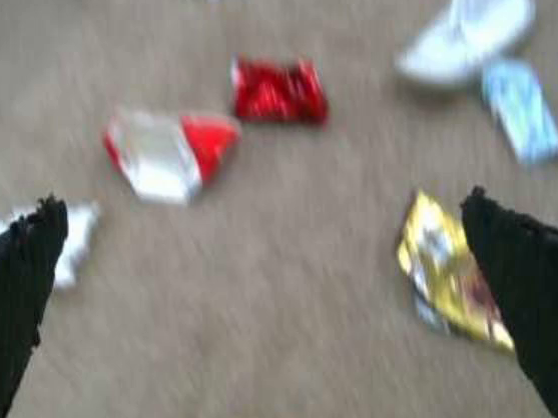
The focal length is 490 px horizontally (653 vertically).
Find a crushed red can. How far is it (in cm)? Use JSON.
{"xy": [279, 91], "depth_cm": 57.3}
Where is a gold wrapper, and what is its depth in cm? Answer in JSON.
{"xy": [446, 275], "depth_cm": 42.4}
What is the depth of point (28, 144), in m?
0.61
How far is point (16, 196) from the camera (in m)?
0.56
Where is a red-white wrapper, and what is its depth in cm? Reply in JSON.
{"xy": [166, 151], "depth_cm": 52.3}
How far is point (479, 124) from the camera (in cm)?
56.2
